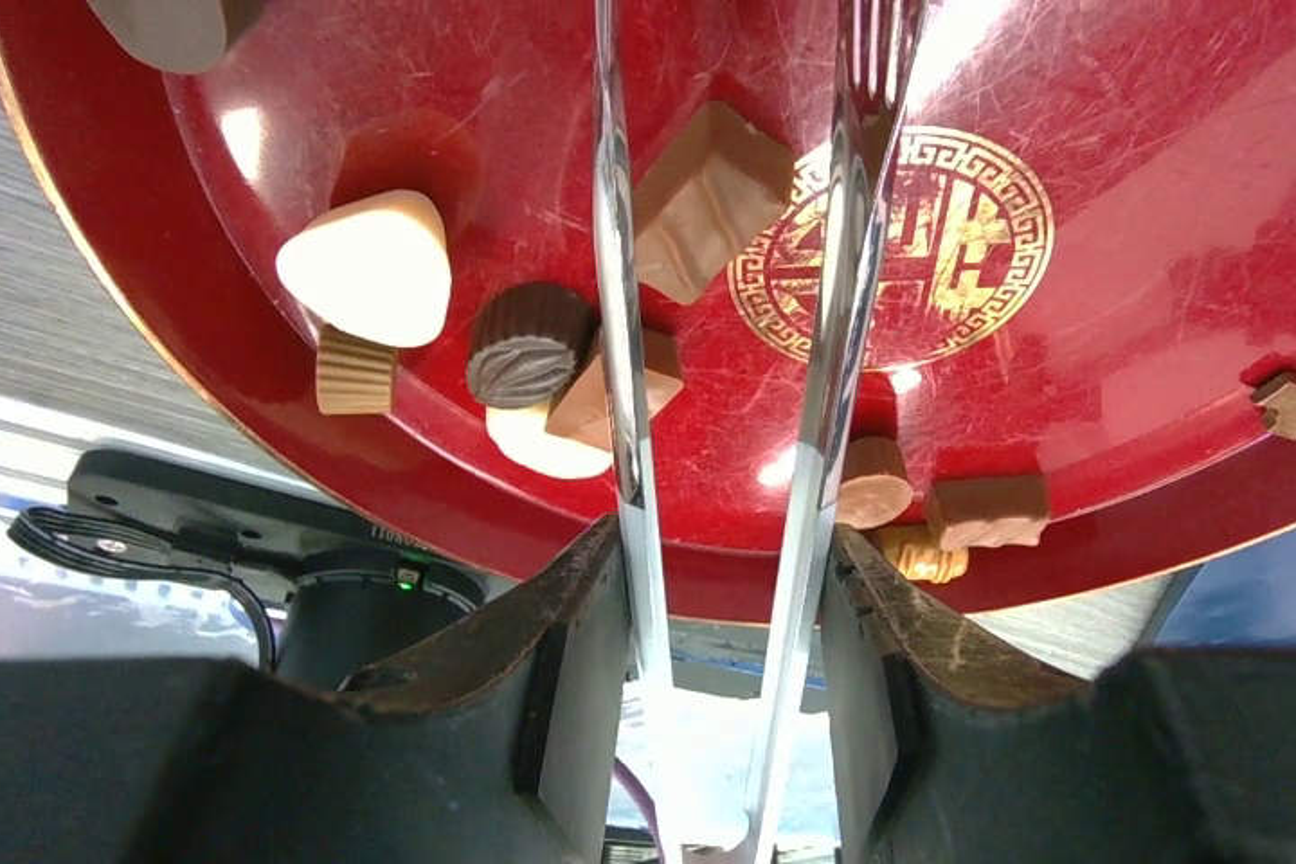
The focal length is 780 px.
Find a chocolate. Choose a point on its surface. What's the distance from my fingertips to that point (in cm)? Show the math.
Where the fingertips would meet: pixel (721, 530), depth ~ 14.9 cm
Chocolate: pixel (530, 341), depth ~ 17.1 cm
Ahead = object depth - fingertip depth = 17.1 - 14.9 = 2.2 cm
Right of the fingertips ~ -4.2 cm
Down from the fingertips ~ -3.9 cm
Straight-line distance = sqrt(ahead**2 + right**2 + down**2) = sqrt(2.2**2 + (-4.2)**2 + (-3.9)**2) = 6.1 cm
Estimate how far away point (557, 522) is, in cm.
26.0
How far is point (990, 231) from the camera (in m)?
0.165
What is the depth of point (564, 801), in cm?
8.7
